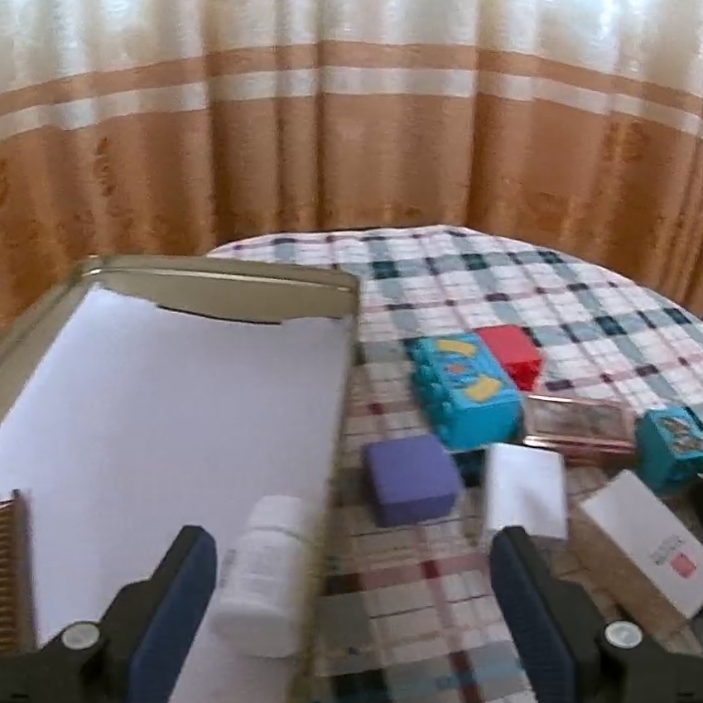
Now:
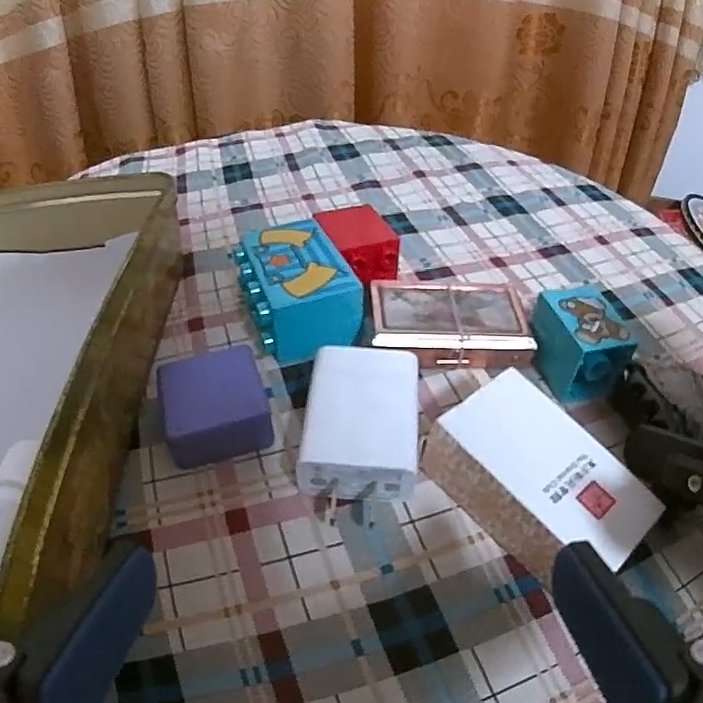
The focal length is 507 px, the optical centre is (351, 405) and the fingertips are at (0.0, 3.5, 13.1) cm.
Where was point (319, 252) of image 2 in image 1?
[486, 365]
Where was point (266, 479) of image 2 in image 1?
[449, 540]
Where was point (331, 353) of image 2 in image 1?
[502, 448]
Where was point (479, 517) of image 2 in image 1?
[601, 575]
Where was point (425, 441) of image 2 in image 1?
[569, 519]
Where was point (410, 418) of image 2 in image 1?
[560, 502]
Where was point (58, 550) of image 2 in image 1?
[317, 586]
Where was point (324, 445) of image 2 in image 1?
[501, 518]
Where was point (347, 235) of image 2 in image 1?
[504, 351]
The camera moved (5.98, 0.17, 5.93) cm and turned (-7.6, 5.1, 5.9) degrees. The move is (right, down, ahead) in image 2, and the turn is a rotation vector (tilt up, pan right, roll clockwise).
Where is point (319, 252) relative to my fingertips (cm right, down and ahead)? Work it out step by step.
In image 1: (486, 365)
Lens distortion: small
Corrected for the turn = (486, 365) rotated by (7.6, -5.1, -5.9) degrees = (433, 286)
Shift in x = 433 - 319 = 114 px
Pixels from centre = 433 - 351 = 82 px
Depth = (focal length * move right - pixels from centre * move ahead) / shift = (507 * 5.98 - 82 * 5.93) / 114 = (3031.86 - 486.26) / 114 = 2545.6 / 114 = 22.3 cm
Right of the camera: about -1.5 cm
Down from the camera: about -6.9 cm
From the fingertips = (right, down, depth) - fingertips = (-1.5, -6.9, 22.3) - (0.0, 3.5, 13.1) = (-1.5, -10.4, 9.2) cm
If I closed now, would that point be between the fingertips? no
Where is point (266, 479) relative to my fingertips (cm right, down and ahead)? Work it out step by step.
In image 1: (449, 540)
Lens distortion: small
Corrected for the turn = (449, 540) rotated by (7.6, -5.1, -5.9) degrees = (410, 461)
Shift in x = 410 - 266 = 144 px
Pixels from centre = 410 - 351 = 59 px
Depth = (focal length * move right - pixels from centre * move ahead) / shift = (507 * 5.98 - 59 * 5.93) / 144 = (3031.86 - 349.87) / 144 = 2681.99 / 144 = 18.6 cm
Right of the camera = (x - centre x) * depth / focal length = (266 - 351) * 18.6 / 507 = -3.1 cm
Down from the camera = (y - centre y) * depth / focal length = (479 - 405) * 18.6 / 507 = 2.7 cm
From the fingertips = (right, down, depth) - fingertips = (-3.1, 2.7, 18.6) - (0.0, 3.5, 13.1) = (-3.1, -0.8, 5.5) cm
If I closed now, would that point be between the fingertips? no
